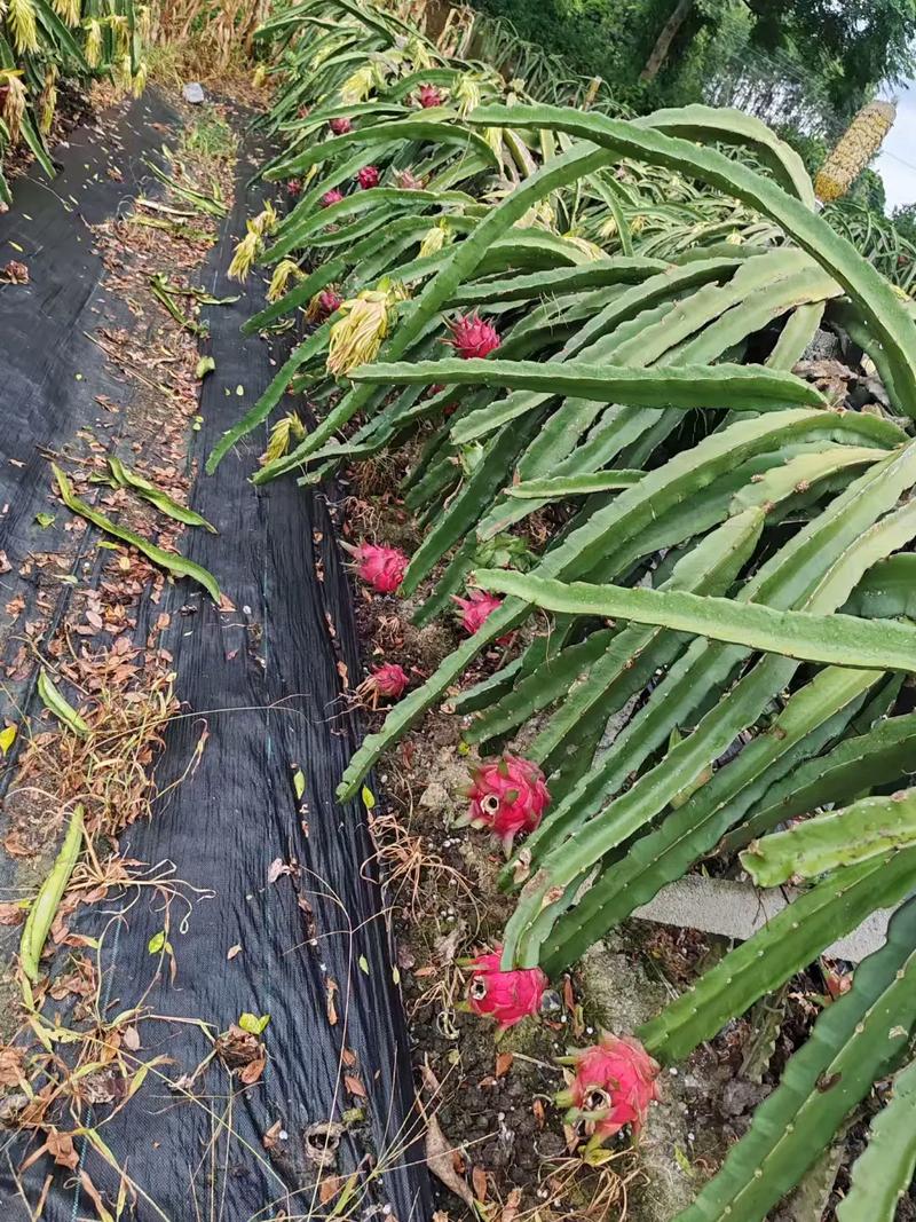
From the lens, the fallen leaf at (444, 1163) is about 998 millimeters away.
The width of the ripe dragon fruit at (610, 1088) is 78 millimeters.
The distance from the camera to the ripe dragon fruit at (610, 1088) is 875 millimeters.
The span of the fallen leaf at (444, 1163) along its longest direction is 95 millimeters.
